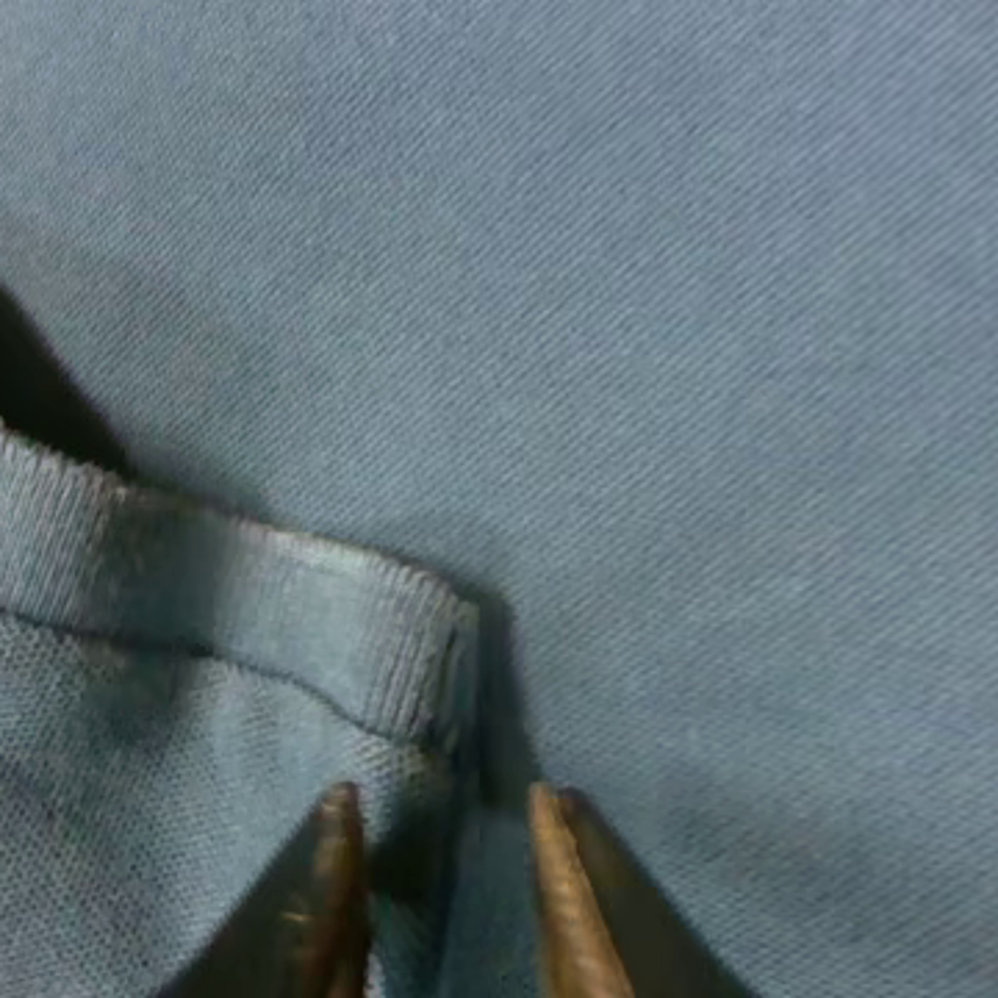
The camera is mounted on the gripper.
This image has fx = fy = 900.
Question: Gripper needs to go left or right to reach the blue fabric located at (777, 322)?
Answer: right

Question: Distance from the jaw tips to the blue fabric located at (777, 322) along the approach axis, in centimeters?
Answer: 3.3 cm

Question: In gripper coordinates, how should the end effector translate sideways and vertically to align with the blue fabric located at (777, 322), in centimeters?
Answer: right 3.6 cm, up 4.6 cm

